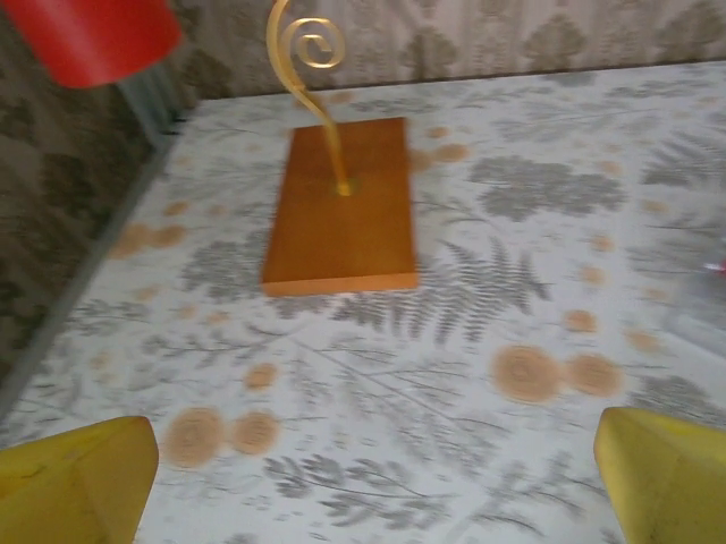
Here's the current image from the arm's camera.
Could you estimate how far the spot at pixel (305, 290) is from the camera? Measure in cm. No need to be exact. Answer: About 34 centimeters.
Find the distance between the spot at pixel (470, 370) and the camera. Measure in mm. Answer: Its depth is about 288 millimeters.
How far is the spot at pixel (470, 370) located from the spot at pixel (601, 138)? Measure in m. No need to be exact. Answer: Best guess: 0.28 meters.
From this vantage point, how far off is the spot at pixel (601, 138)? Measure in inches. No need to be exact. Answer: Roughly 17 inches from the viewpoint.
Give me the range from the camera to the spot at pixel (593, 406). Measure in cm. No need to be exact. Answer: It's about 26 centimeters away.
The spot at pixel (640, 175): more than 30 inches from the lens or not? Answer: no
